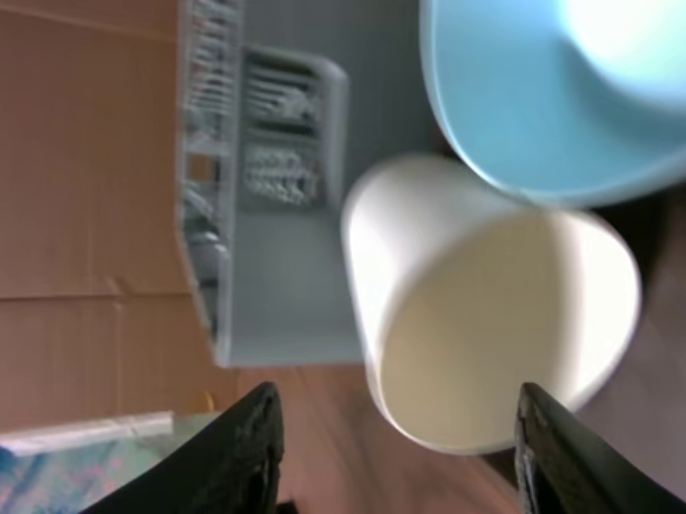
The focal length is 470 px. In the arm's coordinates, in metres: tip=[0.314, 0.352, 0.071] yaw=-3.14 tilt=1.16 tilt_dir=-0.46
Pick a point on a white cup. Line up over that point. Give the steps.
White cup: at (446, 313)
Spot straight below the gripper: (642, 380)
Gap right in the picture ≈ -0.012 m
Gap up in the picture ≈ 0.021 m
Picture right, in the arm's axes = (cos(yaw), sin(yaw)) = (cos(-3.14), sin(-3.14)) = (-1.000, -0.002)
Picture up, in the arm's axes = (-sin(yaw), cos(yaw)) = (0.002, -1.000)
Move = gap right × picture right + gap up × picture up = -0.012 × (-1.000, -0.002) + 0.021 × (0.002, -1.000) = (0.012, -0.021) m
Target = tip + move = (0.314, 0.352) + (0.012, -0.021) = (0.326, 0.331) m
Length of the move = √(0.012² + (-0.021)²) = 0.024 m
Already lined up (within 0.02 m)? 0.024 ≥ 0.02, so no
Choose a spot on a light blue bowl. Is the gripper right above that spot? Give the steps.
Light blue bowl: at (566, 144)
Spot straight below the gripper: (642, 380)
Gap right in the picture ≈ -0.006 m
Gap up in the picture ≈ 0.064 m
Picture right, in the arm's axes = (cos(yaw), sin(yaw)) = (cos(-3.14), sin(-3.14)) = (-1.000, -0.002)
Picture up, in the arm's axes = (-sin(yaw), cos(yaw)) = (0.002, -1.000)
Move = gap right × picture right + gap up × picture up = -0.006 × (-1.000, -0.002) + 0.064 × (0.002, -1.000) = (0.006, -0.064) m
Target = tip + move = (0.314, 0.352) + (0.006, -0.064) = (0.320, 0.288) m
Length of the move = √(0.006² + (-0.064)²) = 0.064 m
Lined up (within 0.02 m)? 0.064 ≥ 0.02, so no
